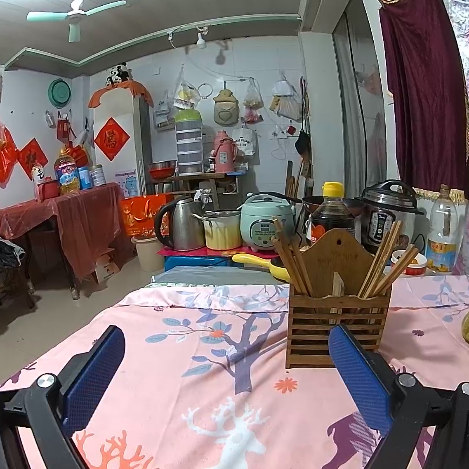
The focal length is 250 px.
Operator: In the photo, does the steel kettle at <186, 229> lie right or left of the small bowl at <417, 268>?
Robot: Left.
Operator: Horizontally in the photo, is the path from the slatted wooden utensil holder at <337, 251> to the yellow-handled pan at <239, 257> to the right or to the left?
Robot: Left.
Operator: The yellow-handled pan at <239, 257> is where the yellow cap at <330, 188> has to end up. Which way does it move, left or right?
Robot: Left.
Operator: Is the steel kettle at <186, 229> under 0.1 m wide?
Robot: No.
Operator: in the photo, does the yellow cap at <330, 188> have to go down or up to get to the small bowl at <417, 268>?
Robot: Down.
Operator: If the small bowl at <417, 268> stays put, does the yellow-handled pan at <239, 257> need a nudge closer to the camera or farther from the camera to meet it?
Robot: Closer.
